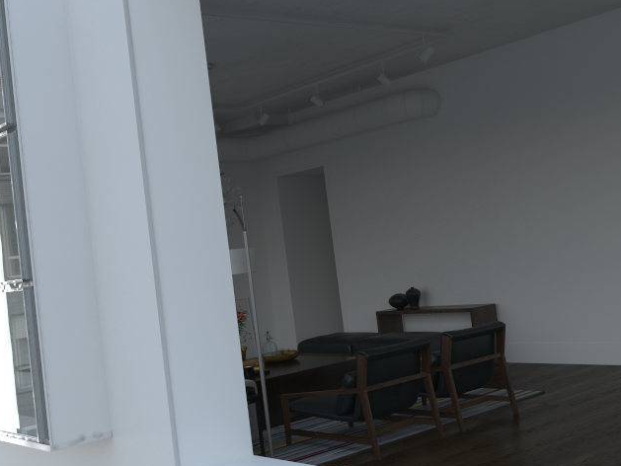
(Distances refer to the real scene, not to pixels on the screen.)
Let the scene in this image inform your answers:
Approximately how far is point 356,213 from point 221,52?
3.60 meters

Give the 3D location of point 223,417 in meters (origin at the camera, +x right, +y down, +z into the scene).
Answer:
(-0.34, 0.72, 3.43)

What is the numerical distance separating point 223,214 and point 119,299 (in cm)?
99

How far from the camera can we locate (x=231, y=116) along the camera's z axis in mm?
11127

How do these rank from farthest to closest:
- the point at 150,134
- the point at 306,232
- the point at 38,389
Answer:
the point at 306,232 → the point at 38,389 → the point at 150,134

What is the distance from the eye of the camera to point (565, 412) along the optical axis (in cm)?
656

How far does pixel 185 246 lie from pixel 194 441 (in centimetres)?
75

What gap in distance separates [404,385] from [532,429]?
909 millimetres

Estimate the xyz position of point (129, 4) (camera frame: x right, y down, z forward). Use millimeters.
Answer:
(-700, -887, 3327)

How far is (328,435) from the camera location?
6028 mm

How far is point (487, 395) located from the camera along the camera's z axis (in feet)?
22.5

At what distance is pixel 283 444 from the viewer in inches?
252

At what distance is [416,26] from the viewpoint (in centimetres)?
772

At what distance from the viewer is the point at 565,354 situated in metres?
8.78

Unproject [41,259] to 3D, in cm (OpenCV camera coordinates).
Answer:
(-132, 13, 421)

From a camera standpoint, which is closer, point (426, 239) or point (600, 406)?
point (600, 406)

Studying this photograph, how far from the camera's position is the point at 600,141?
8328 millimetres

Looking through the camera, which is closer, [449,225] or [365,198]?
[449,225]

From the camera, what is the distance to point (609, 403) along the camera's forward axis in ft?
22.0

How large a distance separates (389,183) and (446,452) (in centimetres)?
502

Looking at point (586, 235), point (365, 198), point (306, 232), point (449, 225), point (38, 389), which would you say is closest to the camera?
point (38, 389)

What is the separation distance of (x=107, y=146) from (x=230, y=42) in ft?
11.2

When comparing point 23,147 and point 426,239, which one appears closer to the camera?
point 23,147
